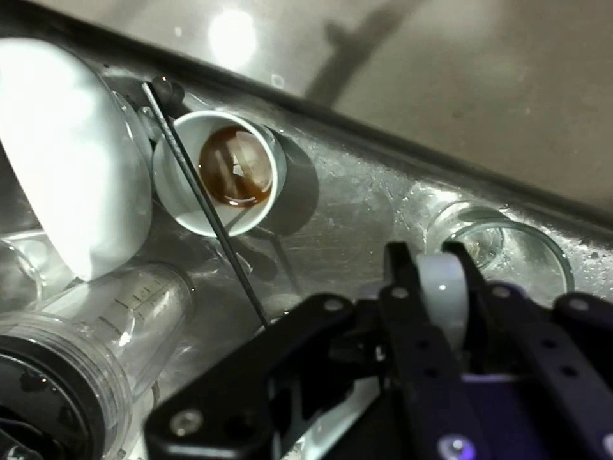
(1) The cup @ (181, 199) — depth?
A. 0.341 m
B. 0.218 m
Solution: A
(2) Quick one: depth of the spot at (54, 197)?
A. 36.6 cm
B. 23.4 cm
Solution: A
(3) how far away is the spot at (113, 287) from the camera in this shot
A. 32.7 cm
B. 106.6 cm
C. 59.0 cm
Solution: A
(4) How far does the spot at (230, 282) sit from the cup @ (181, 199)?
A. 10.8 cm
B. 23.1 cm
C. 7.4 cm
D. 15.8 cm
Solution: A
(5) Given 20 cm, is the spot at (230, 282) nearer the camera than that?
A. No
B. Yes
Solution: A
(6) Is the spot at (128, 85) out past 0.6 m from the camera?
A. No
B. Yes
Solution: A
